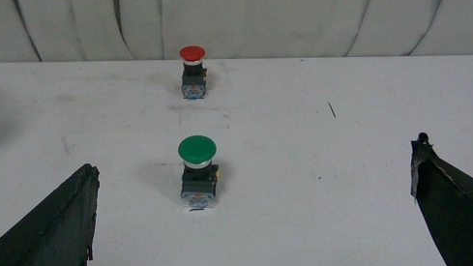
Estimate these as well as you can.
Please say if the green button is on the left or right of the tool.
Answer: left
